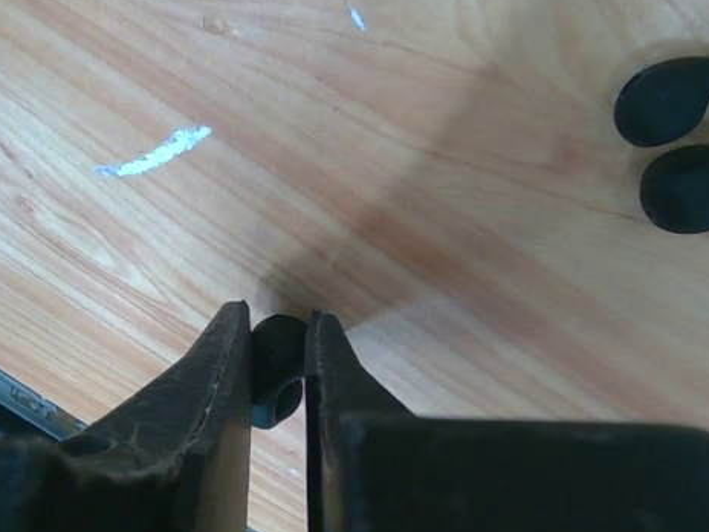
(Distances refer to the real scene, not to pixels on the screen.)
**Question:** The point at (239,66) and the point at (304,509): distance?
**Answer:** The distance is about 13.7 centimeters.

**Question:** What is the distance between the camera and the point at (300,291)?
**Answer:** Close to 15.1 centimeters.

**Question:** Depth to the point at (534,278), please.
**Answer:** Somewhere near 13.2 centimeters.

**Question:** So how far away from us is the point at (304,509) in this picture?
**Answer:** It's roughly 20.1 centimeters from the lens.

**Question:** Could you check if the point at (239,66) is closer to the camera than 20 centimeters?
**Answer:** Yes.

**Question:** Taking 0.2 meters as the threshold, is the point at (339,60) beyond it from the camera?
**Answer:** No.

